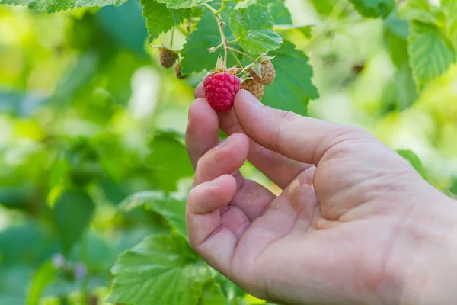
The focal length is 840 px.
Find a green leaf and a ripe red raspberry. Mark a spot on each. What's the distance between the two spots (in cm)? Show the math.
Green leaf: pixel (291, 81), depth ≈ 48.7 cm
Ripe red raspberry: pixel (221, 90), depth ≈ 41.9 cm
Gap in the image plane ≈ 4.1 cm
Depth gap = 48.7 - 41.9 = 6.8 cm
Distance = sqrt(gap in the image plane^2 + depth gap^2) = sqrt(4.1^2 + 6.8^2) = 7.9 cm
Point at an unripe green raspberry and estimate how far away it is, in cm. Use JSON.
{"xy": [263, 73], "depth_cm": 43.7}
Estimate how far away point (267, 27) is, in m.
0.420
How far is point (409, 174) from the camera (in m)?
0.430
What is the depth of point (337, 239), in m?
0.423
